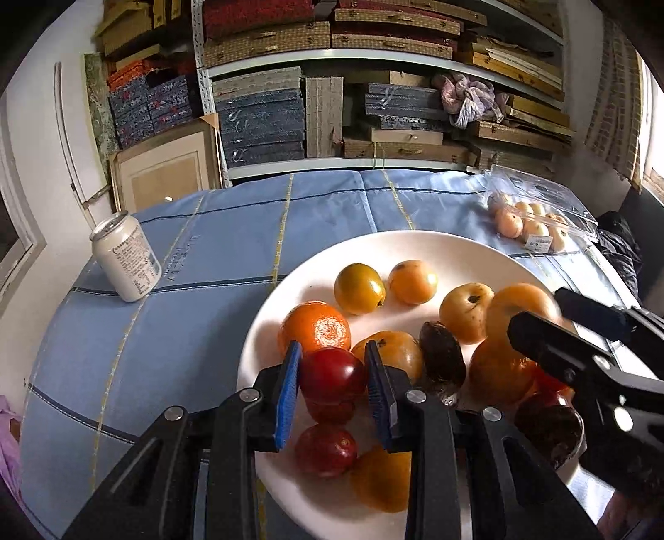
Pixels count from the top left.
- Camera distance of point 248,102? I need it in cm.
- Estimated at 86.9 centimetres.
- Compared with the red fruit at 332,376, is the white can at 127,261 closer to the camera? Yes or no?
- No.
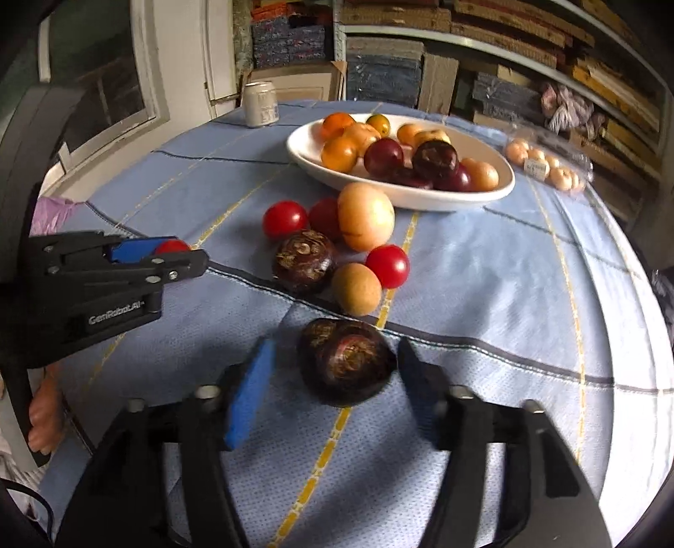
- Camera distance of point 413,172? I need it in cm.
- Estimated at 19.8 centimetres.
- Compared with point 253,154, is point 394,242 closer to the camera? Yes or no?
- Yes.
